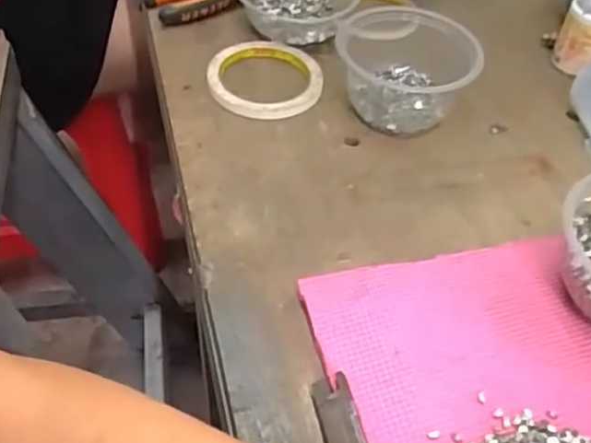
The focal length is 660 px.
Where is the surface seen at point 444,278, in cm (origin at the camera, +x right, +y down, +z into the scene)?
(10.0, 3.8, 43.5)

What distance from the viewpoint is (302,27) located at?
0.587 meters

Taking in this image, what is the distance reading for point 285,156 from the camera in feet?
1.702

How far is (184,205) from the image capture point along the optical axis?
48.0 centimetres

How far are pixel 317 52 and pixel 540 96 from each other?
0.208 m

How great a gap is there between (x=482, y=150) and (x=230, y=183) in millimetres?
208

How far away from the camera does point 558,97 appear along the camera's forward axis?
0.596 m

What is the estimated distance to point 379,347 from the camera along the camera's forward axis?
0.397 m

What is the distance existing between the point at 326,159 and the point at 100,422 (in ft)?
0.919

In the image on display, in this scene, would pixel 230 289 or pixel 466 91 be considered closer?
pixel 230 289

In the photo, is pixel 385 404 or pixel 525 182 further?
pixel 525 182

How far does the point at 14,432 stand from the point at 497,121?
435 millimetres

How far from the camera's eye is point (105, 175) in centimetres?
116.3

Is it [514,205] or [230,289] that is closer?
[230,289]

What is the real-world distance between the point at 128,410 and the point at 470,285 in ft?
0.771

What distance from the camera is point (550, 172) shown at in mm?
519

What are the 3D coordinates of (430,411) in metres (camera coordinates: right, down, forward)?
(0.077, 0.108, 0.371)

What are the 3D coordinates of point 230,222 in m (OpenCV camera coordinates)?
(-0.046, 0.001, 0.472)

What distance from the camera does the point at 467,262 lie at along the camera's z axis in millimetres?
446

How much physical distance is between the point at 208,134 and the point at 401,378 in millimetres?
248

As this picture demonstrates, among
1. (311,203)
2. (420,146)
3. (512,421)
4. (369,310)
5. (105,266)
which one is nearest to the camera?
(512,421)

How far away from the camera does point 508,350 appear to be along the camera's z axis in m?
0.400

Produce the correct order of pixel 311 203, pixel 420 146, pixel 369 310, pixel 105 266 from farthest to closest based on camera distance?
pixel 105 266 → pixel 420 146 → pixel 311 203 → pixel 369 310
